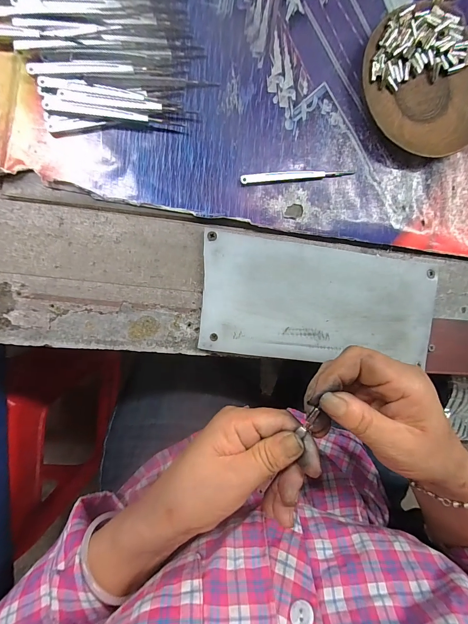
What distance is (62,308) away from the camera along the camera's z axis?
0.233 metres

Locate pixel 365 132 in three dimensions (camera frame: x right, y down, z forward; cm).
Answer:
(10.9, -14.9, 25.5)

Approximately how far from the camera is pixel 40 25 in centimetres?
21.7

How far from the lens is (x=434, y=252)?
10.30 inches

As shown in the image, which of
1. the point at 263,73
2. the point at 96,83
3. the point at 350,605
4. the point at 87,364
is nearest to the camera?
the point at 350,605

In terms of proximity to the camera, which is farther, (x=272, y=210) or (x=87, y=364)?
(x=87, y=364)

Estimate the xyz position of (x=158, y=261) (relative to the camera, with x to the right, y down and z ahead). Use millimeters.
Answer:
(-58, -38, 241)

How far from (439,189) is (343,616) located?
1.082 feet

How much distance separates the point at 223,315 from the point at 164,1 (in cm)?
23.0

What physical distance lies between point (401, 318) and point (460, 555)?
0.220 m

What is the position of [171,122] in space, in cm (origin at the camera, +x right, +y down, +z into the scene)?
(-4.7, -14.1, 23.7)

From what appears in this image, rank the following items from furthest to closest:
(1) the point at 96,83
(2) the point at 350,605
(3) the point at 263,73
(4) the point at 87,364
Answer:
(4) the point at 87,364
(3) the point at 263,73
(1) the point at 96,83
(2) the point at 350,605

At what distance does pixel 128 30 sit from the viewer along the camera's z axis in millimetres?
225

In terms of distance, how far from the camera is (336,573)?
20.7 centimetres

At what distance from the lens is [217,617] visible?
0.590ft

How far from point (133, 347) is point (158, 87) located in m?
0.193

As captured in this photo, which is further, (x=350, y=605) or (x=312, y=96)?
(x=312, y=96)

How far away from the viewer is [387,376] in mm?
188

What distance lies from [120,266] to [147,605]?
22.5 cm

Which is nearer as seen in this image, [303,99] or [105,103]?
[105,103]

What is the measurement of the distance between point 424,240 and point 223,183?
0.590 feet

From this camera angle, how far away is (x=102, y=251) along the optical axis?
236 millimetres

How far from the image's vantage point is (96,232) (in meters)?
0.236
